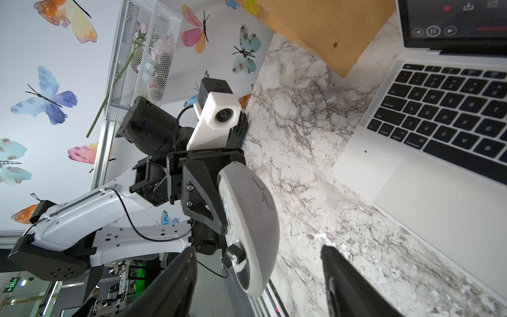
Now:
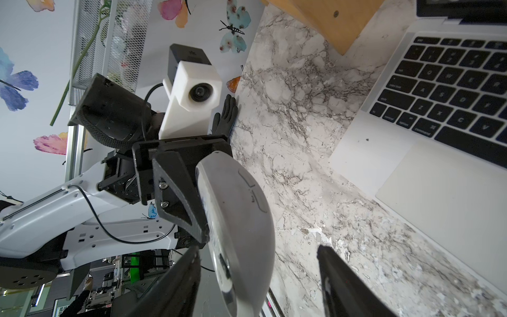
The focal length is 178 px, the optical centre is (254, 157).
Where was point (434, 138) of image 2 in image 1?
[423, 150]
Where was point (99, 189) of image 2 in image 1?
[131, 191]
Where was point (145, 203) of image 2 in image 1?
[172, 202]
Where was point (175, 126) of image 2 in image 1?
[200, 140]
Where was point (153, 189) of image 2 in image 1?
[181, 190]
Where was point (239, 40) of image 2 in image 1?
[250, 62]
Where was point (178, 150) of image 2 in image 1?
[203, 159]
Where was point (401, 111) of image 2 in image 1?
[394, 126]
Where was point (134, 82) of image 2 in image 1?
[159, 100]
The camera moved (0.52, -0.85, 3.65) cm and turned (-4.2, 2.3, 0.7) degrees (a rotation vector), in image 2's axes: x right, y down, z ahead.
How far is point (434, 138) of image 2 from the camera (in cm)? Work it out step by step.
Match in image 1: (423, 150)
Lens distortion: small
Corrected for the turn = (423, 150) rotated by (4.2, -2.3, -0.7) degrees = (411, 135)
Shift in x = 411 − 434 = -23 px
Pixels from centre = 411 − 254 = 157 px
Depth = (focal length × move right − pixels from centre × move ahead) / shift = (178 × 0.52 − 157 × 3.65) / (-23) = (92.56 − 573.05) / (-23) = -480.49 / (-23) = 20.9 cm
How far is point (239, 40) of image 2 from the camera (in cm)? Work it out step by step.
Match in image 1: (250, 62)
Lens distortion: small, but non-square pixels can throw off triangulation
Depth ≈ 60.3 cm
